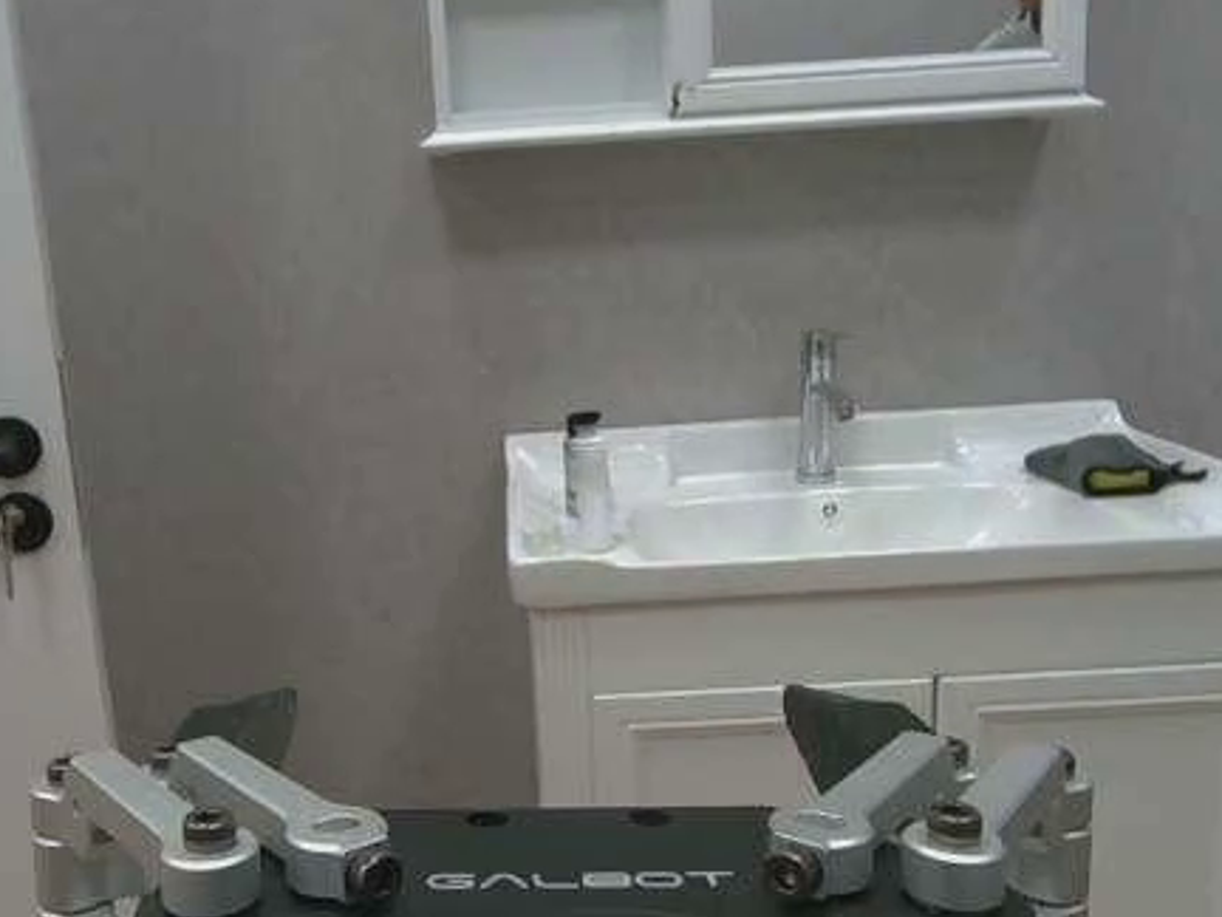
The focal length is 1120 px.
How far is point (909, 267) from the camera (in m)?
1.40
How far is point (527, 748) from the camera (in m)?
1.54
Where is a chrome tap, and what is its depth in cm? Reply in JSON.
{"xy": [830, 406], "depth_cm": 136.7}
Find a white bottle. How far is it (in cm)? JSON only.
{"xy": [584, 448], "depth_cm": 113.1}
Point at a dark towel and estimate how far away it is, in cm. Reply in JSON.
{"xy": [1098, 468], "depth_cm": 123.7}
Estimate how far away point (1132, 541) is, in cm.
100.4
